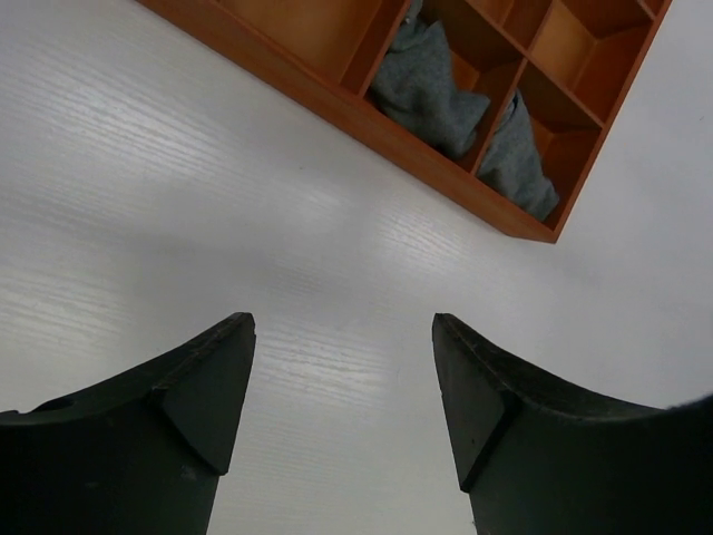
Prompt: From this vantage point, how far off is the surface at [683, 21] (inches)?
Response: The depth is 15.0 inches.

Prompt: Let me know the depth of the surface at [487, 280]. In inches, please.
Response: Approximately 13.7 inches.

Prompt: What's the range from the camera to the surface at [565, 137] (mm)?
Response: 330 millimeters from the camera.

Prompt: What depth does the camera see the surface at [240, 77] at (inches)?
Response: Somewhere near 9.8 inches.

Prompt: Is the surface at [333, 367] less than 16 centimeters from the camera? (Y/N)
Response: N.

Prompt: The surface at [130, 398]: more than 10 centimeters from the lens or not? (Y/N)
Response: N.

